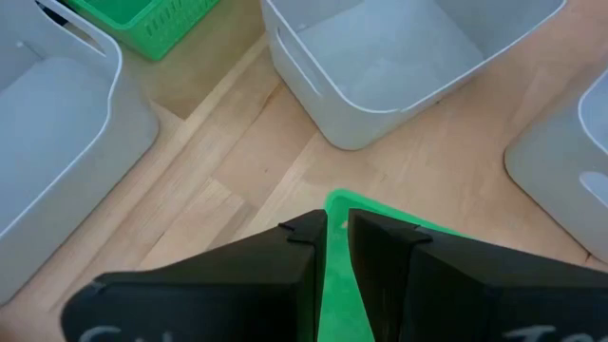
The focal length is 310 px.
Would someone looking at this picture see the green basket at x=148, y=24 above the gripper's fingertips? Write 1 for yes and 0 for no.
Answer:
1
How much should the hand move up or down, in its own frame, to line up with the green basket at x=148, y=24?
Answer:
83mm up
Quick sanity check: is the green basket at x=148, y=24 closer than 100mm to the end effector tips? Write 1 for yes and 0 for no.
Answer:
0
